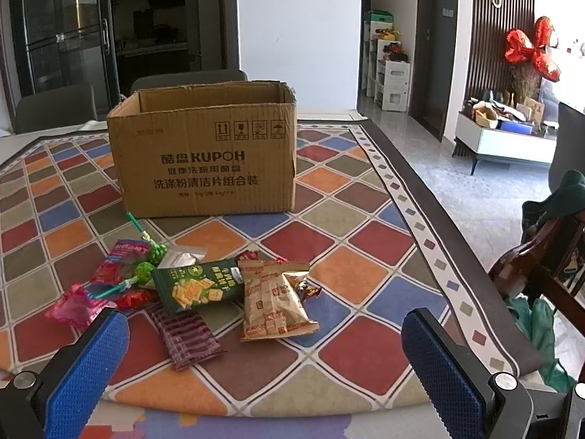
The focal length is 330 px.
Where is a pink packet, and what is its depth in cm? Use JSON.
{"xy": [78, 306], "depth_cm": 26.5}
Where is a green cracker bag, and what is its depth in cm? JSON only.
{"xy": [197, 284], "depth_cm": 29.6}
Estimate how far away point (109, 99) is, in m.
1.705
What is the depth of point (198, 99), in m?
0.489
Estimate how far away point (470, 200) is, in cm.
187.6
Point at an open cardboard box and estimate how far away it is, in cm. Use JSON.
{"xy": [205, 155], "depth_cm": 38.9}
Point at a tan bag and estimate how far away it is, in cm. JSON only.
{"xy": [275, 301], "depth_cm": 27.4}
